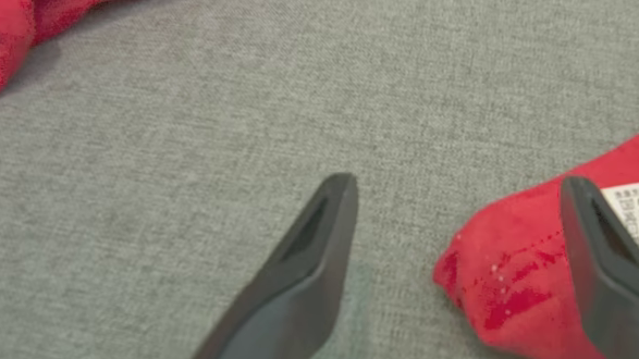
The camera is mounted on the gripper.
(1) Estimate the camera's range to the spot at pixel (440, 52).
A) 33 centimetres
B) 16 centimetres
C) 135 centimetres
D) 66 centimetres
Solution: B
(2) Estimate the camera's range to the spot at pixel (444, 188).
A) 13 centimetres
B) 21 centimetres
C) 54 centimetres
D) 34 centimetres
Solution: A
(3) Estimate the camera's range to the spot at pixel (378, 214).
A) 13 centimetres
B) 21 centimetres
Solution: A
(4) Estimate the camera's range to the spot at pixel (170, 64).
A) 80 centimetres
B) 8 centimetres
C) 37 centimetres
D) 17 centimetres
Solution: D
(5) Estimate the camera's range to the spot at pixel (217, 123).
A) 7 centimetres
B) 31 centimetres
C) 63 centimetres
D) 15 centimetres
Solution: D
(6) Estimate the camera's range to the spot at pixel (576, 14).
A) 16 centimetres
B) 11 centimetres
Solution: A
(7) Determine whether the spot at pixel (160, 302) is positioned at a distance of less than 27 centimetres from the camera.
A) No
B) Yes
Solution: B
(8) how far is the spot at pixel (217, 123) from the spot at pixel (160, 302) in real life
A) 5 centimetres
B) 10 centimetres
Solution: A
